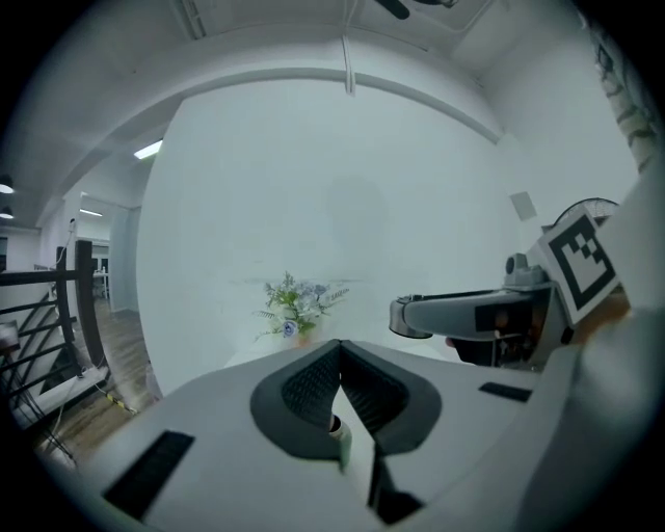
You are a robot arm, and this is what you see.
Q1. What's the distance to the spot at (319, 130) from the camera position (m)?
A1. Depth: 0.551 meters.

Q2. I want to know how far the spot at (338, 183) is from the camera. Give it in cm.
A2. Maybe 56.0 centimeters.

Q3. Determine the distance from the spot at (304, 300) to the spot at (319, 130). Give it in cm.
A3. Approximately 69.2 centimeters.

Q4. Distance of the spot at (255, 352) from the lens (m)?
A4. About 0.515 meters.

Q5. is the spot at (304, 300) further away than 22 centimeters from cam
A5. Yep.

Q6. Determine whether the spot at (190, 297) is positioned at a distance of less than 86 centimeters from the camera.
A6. Yep.

